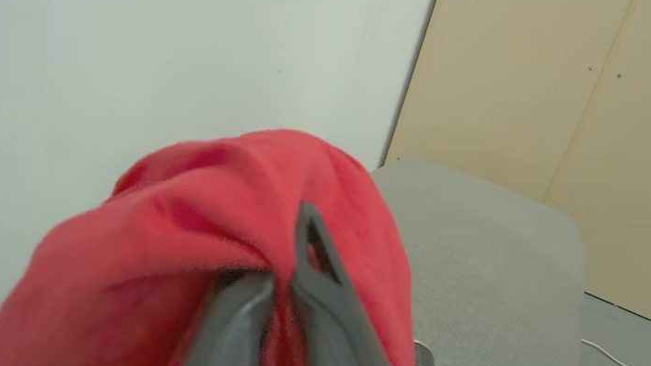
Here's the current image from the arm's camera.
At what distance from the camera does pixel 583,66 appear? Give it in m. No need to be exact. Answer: 1.6 metres
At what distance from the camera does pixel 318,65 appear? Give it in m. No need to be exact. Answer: 1.2 metres
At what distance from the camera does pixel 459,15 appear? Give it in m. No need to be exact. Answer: 1.7 metres
